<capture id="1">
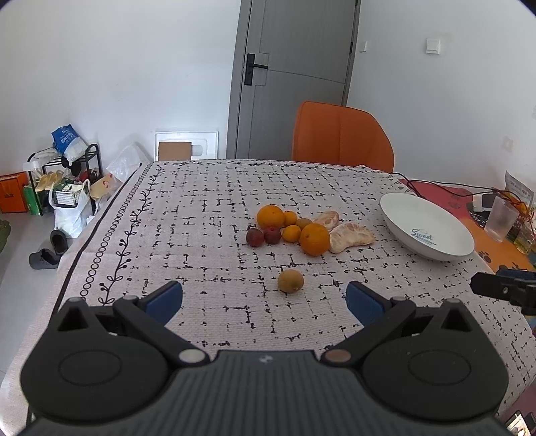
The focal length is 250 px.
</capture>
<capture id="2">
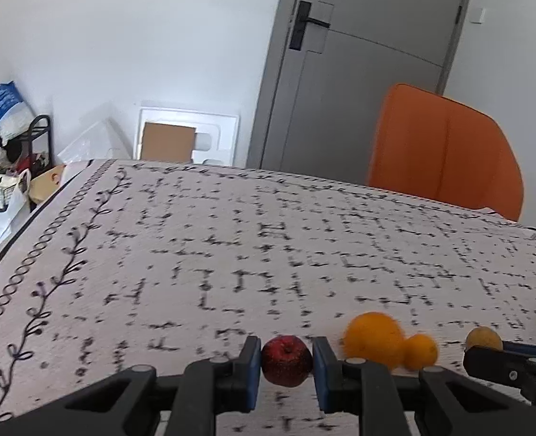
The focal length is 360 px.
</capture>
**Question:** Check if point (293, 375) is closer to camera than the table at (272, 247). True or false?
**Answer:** True

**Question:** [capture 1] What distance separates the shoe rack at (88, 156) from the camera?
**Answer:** 144.7cm from the camera.

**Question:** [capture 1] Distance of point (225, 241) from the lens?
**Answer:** Approximately 33.2cm.

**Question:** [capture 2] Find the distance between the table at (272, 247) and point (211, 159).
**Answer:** Roughly 140.9cm in a straight line.

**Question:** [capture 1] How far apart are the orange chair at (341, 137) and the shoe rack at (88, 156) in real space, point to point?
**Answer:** About 169.7cm.

